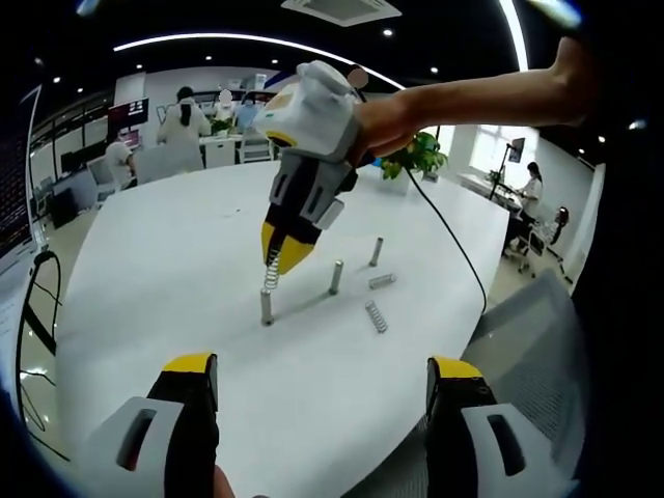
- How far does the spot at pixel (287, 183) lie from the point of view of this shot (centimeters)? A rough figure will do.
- Approximately 21 cm.
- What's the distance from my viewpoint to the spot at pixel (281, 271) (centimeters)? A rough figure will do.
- That's 22 cm.
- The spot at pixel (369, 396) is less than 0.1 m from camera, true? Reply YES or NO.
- NO
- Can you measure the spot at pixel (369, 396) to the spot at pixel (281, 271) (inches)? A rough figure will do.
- Around 7 in, point to point.
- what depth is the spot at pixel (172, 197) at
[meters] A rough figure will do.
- Estimated at 0.60 m.
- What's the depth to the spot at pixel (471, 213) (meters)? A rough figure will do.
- It's 0.92 m away.
